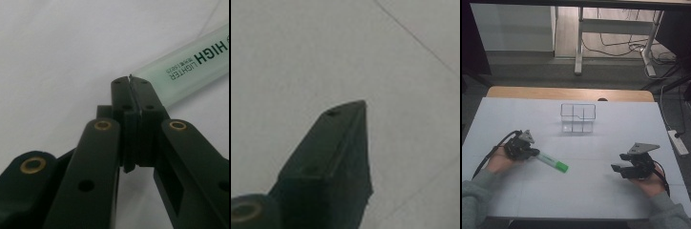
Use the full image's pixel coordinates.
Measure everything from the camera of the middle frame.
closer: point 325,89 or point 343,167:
point 343,167
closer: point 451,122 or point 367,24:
point 451,122
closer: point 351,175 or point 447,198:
point 351,175
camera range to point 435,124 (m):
0.147
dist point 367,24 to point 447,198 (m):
0.081
